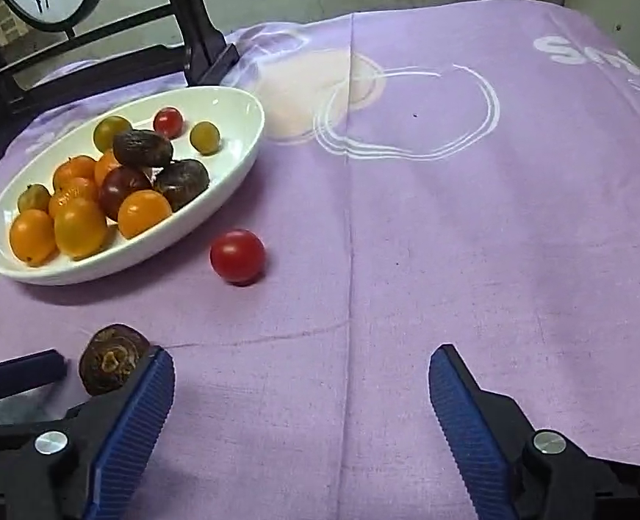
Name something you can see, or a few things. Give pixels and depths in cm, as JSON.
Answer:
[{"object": "brown fruit", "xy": [114, 360], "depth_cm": 20.2}, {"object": "tomato", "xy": [236, 255], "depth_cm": 24.2}, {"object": "plate", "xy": [235, 117], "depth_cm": 36.3}]

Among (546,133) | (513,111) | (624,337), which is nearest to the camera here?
(624,337)

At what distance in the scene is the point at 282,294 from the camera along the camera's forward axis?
0.786 ft

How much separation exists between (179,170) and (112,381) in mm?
159

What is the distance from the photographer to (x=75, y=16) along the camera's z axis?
418 mm

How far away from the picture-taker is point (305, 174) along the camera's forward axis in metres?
0.310

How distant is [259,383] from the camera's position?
0.203m

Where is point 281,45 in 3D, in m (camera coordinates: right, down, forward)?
(-0.045, -0.258, 0.502)

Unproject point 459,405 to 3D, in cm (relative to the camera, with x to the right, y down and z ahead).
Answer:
(3.2, 3.4, 9.7)

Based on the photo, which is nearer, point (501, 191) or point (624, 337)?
point (624, 337)

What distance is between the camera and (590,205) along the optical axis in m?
0.226

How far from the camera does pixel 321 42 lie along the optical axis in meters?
0.466

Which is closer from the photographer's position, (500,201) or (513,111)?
(500,201)

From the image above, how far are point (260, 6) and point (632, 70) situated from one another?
2.977 feet

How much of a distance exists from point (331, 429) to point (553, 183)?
18.9 centimetres

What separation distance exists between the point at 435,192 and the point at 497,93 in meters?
0.132

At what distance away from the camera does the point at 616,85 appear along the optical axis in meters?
0.305

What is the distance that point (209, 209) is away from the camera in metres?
0.267
